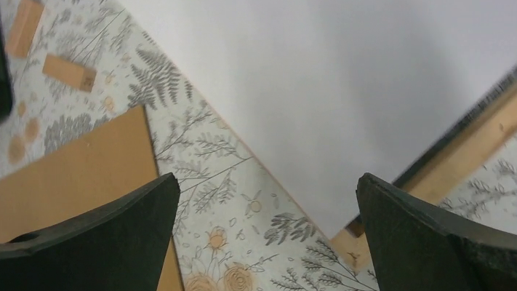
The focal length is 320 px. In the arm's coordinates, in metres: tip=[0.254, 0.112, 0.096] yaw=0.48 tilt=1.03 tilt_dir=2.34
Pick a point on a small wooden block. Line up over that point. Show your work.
Small wooden block: at (30, 8)
Spot straight below the gripper: (320, 177)
Gap right in the image ≈ -0.363 m
Gap up in the image ≈ 0.209 m
Image right, in the arm's axes = (cos(yaw), sin(yaw)) = (cos(0.48), sin(0.48)) = (0.887, 0.462)
Image up, in the arm's axes = (-sin(yaw), cos(yaw)) = (-0.462, 0.887)
Move = gap right × image right + gap up × image up = -0.363 × (0.887, 0.462) + 0.209 × (-0.462, 0.887) = (-0.419, 0.018) m
Target = tip + move = (0.254, 0.112) + (-0.419, 0.018) = (-0.165, 0.130) m
Length of the move = √((-0.419)² + 0.018²) = 0.419 m
Already lined up (within 0.02 m)? 0.419 ≥ 0.02, so no
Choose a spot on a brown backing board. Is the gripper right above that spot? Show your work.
Brown backing board: at (101, 166)
Spot straight below the gripper: (320, 177)
Gap right in the image ≈ -0.236 m
Gap up in the image ≈ 0.011 m
Image right, in the arm's axes = (cos(yaw), sin(yaw)) = (cos(0.48), sin(0.48)) = (0.887, 0.462)
Image up, in the arm's axes = (-sin(yaw), cos(yaw)) = (-0.462, 0.887)
Move = gap right × image right + gap up × image up = -0.236 × (0.887, 0.462) + 0.011 × (-0.462, 0.887) = (-0.214, -0.099) m
Target = tip + move = (0.254, 0.112) + (-0.214, -0.099) = (0.040, 0.013) m
Length of the move = √((-0.214)² + (-0.099)²) = 0.236 m
Lined up (within 0.02 m)? 0.236 ≥ 0.02, so no
